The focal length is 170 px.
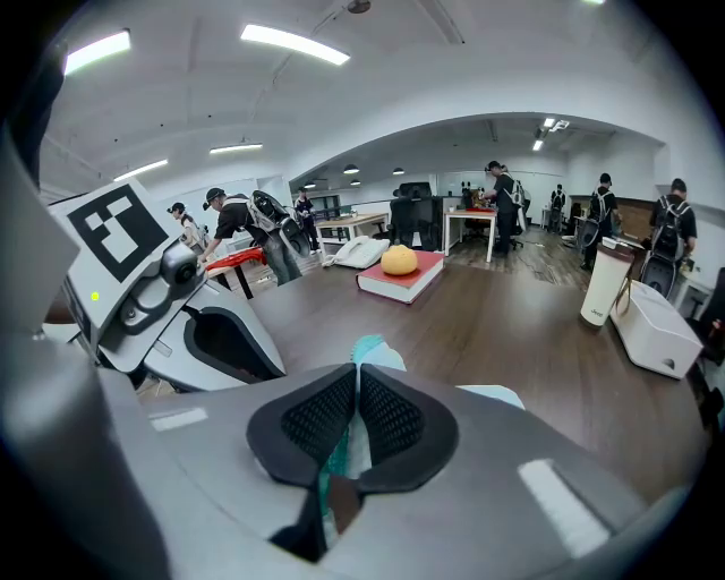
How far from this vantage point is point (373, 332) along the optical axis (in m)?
0.33

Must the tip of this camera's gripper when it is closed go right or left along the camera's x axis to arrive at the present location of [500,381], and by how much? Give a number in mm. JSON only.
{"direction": "right", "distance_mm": 205}

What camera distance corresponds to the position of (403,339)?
0.30 meters

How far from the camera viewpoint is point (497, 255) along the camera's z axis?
8.348 feet

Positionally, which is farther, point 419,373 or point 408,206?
point 408,206

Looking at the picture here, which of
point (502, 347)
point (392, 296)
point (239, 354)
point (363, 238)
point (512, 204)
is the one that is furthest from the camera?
point (512, 204)

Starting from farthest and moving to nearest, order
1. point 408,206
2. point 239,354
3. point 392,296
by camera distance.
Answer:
1. point 408,206
2. point 392,296
3. point 239,354

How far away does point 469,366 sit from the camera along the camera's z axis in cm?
22.1

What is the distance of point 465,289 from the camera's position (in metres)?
0.42

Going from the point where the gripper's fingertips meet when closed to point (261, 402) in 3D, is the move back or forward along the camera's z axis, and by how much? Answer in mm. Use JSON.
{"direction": "back", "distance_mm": 53}

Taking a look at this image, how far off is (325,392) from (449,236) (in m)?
3.14

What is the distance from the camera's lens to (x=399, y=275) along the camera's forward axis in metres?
0.44

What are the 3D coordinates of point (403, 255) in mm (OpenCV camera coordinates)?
(109, -74, 428)

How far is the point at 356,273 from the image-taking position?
61.6 cm

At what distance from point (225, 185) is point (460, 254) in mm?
6023

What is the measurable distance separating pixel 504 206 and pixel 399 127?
2126mm

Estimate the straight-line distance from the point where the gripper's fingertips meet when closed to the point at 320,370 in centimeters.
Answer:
2.2

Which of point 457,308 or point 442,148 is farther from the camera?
point 442,148

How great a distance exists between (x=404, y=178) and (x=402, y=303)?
226.50 inches

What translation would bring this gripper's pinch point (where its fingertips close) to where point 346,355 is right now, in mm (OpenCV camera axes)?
(-20, 71, 177)

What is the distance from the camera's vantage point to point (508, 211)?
2106mm

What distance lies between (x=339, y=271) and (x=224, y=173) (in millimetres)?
5510

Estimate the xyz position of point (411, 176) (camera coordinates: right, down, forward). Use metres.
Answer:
(1.605, -3.438, 4.778)

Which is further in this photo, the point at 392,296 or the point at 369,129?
the point at 369,129

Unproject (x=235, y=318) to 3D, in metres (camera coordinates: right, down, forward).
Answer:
(-0.108, 0.030, 0.124)

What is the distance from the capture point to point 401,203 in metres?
1.66

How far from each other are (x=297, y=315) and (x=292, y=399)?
1.243 ft
